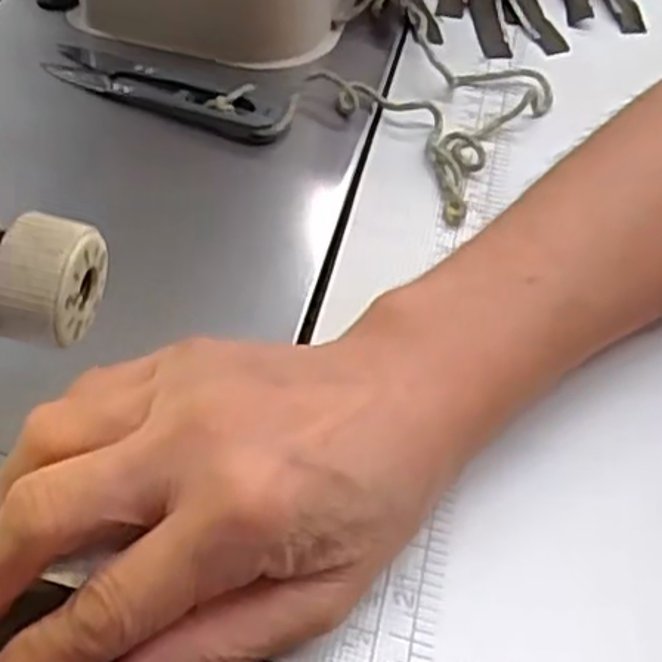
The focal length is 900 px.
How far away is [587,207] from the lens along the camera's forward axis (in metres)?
0.275

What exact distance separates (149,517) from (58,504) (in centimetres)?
2.2

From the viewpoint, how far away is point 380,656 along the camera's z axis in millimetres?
233

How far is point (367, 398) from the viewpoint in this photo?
23.0cm

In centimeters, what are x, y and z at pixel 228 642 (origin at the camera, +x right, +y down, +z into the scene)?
(-2.4, 7.1, 21.0)

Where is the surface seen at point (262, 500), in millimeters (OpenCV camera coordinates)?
(-15, 36, 197)

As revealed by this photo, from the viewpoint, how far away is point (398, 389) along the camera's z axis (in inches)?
9.24

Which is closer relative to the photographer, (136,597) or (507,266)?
(136,597)

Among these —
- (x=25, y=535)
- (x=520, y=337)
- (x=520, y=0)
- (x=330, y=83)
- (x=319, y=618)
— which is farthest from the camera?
(x=520, y=0)

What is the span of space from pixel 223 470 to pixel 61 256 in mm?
80

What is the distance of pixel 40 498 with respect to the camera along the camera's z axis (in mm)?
196

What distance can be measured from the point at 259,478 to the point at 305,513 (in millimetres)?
15

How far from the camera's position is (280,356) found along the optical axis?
240 mm

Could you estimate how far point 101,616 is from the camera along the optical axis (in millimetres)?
198

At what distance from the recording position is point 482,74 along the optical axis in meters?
0.387

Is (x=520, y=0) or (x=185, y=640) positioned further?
(x=520, y=0)

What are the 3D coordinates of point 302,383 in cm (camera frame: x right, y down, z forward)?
(-0.7, 1.3, 23.0)

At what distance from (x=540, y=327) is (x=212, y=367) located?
0.313ft

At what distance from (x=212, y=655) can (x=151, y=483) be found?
4.2cm

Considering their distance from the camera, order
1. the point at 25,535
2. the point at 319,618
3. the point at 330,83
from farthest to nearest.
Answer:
the point at 330,83 → the point at 319,618 → the point at 25,535

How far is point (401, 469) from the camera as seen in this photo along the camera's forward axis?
225 millimetres

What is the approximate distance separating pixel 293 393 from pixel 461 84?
206 millimetres

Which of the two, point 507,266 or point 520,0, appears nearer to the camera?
point 507,266
